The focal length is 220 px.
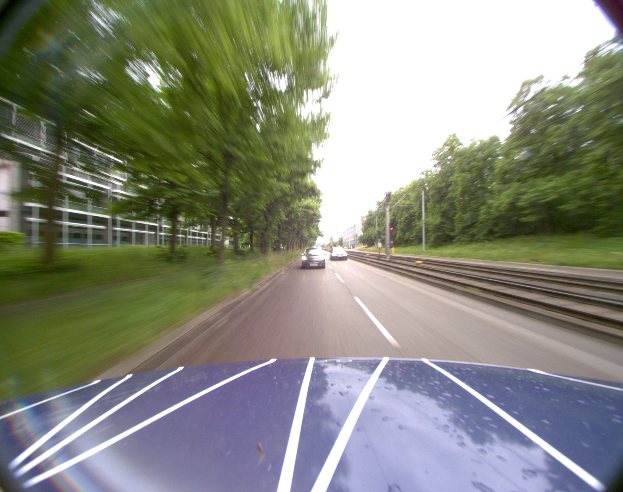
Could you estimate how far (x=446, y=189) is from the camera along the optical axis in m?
34.9

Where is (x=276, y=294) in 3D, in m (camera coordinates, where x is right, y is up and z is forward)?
(-1.33, -1.67, 7.93)

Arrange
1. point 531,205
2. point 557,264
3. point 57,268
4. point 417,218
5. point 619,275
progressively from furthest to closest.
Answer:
point 417,218
point 531,205
point 557,264
point 619,275
point 57,268

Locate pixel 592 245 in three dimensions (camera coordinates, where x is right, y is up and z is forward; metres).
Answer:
(21.56, 0.20, 16.86)

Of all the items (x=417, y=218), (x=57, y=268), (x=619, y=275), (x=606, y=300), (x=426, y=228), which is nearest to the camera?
(x=606, y=300)

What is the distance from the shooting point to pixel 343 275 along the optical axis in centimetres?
1227

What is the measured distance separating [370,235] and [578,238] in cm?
5414

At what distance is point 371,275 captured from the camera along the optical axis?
38.6 ft

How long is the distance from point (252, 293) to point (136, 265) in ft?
28.2

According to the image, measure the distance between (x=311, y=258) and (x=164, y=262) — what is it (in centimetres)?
987

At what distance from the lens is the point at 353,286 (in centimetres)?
874

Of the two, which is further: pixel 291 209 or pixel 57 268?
pixel 291 209

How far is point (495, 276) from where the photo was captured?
35.1ft

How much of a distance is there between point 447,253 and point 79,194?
35738 millimetres

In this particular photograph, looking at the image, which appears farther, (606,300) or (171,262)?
(171,262)

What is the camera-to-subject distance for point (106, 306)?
4224 mm

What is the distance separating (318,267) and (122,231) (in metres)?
29.9

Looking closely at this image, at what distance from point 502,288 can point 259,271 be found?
10.1 m

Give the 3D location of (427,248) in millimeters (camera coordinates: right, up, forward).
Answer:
(20806, 80, 39567)

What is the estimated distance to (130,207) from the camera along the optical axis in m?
14.0

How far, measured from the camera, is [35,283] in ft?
24.5

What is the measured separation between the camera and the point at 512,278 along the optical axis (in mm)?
9738
